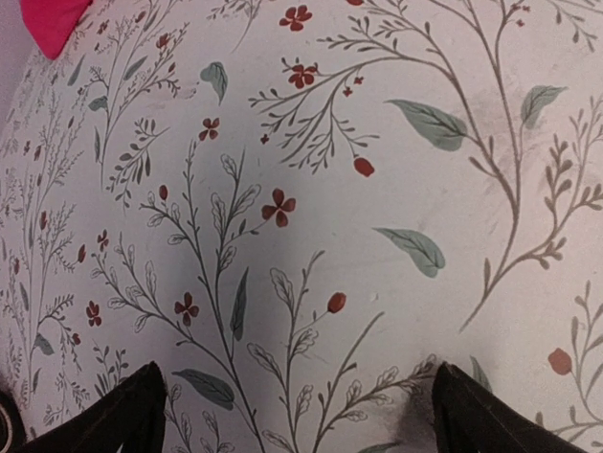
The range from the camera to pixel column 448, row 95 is 4 in.
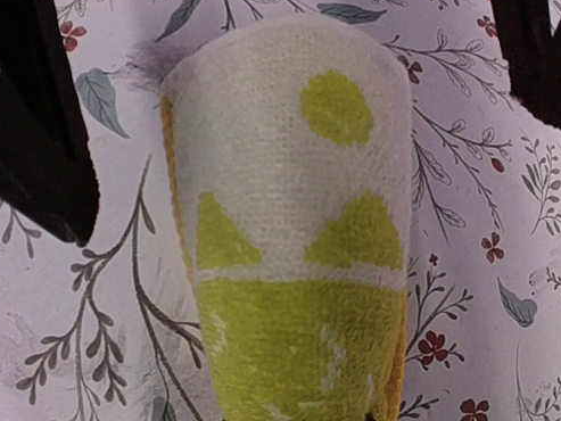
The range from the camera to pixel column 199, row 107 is 3 in.
